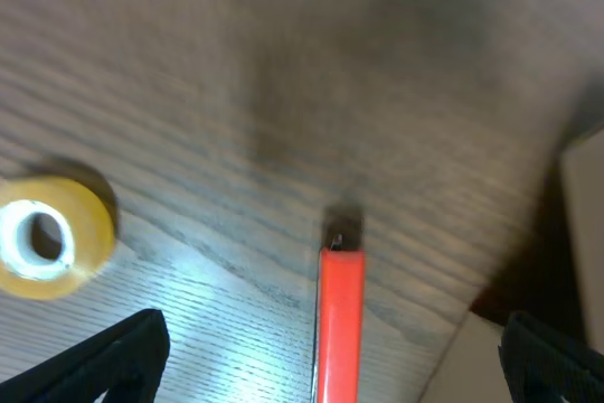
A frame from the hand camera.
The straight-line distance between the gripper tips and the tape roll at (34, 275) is 0.157m.
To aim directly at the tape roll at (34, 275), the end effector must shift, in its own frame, down.
